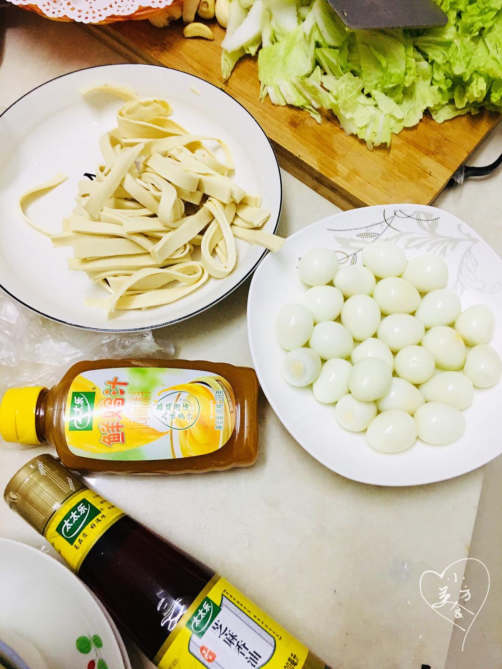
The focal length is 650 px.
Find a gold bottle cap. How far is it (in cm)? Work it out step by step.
Pixel: (41, 489)
Edge pixels: (16, 512), (65, 467)
Apparent span = √((65 - 16)² + (512 - 467)²) = 67 px
True span ≈ 3.4 cm
Distance = focal length · true span / apparent span = 650 · 3.4 / 67 = 33.0 cm
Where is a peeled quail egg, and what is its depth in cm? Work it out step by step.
Pixel: (449, 389)
Edge pixels: (420, 386), (473, 393)
Apparent span = √((473 - 420)² + (393 - 386)²) = 53 px
True span ≈ 2.9 cm
Distance = focal length · true span / apparent span = 650 · 2.9 / 53 = 35.6 cm
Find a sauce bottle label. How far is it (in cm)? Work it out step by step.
Pixel: (148, 414)
Edge pixels: (65, 416), (234, 410)
Apparent span = √((234 - 65)² + (416 - 410)²) = 169 px
True span ≈ 8.8 cm
Distance = focal length · true span / apparent span = 650 · 8.8 / 169 = 33.8 cm
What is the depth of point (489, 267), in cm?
37.6
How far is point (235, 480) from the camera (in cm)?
37.4
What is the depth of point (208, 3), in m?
0.424
